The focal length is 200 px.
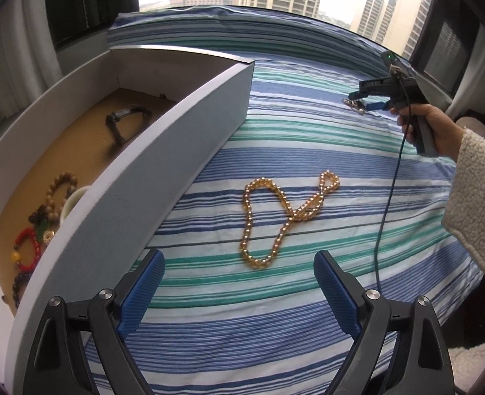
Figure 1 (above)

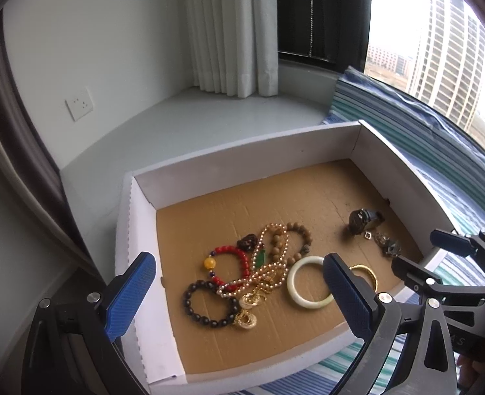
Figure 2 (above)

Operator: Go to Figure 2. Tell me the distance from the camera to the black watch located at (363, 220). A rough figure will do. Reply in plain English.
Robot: The black watch located at (363, 220) lies at roughly 27 cm from the camera.
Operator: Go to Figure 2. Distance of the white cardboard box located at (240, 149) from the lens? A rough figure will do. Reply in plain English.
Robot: Measured from the camera, the white cardboard box located at (240, 149) is 32 cm away.
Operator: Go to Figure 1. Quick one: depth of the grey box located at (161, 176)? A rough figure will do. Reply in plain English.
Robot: From where the picture was taken, the grey box located at (161, 176) is about 16 cm away.
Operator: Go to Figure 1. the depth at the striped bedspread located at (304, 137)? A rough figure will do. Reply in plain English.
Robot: The z-distance from the camera to the striped bedspread located at (304, 137) is 30 cm.
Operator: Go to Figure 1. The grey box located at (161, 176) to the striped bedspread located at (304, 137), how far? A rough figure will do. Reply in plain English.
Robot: Straight-line distance, the grey box located at (161, 176) to the striped bedspread located at (304, 137): 23 cm.
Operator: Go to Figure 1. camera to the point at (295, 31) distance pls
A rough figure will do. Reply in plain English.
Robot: Seen from the camera, the point at (295, 31) lies at a depth of 45 cm.
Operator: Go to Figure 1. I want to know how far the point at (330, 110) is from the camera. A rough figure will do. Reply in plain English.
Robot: The image puts the point at (330, 110) at a depth of 35 cm.
